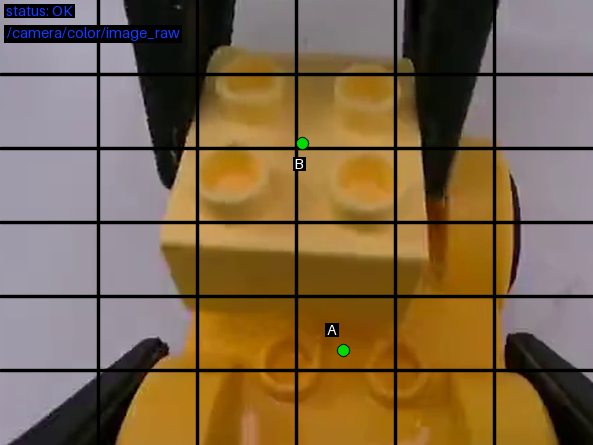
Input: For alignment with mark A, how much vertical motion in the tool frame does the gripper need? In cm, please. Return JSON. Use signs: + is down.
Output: {"down_cm": -1.0}
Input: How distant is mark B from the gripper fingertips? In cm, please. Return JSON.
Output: {"estimate_cm": 4.4}
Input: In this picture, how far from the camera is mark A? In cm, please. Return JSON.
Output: {"estimate_cm": 8.5}
